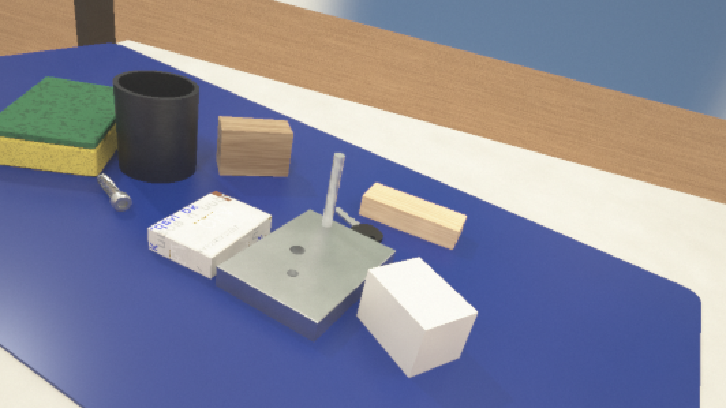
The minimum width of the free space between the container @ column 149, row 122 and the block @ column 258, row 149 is 17 mm.
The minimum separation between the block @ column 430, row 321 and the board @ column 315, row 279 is 7 mm.
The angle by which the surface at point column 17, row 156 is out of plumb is 0°.
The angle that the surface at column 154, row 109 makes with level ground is 89°.
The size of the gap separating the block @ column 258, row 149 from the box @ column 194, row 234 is 53 mm.
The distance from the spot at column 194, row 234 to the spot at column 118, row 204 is 71 mm.
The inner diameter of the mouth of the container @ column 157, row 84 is 51 mm.
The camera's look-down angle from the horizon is 29°.
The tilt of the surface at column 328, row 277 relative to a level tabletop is 0°.
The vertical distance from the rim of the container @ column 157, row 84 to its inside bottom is 64 mm.
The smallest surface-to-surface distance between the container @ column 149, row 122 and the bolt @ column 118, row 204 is 19 mm.
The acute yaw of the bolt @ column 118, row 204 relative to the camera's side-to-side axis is 49°.
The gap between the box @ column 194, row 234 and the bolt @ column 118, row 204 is 39 mm.
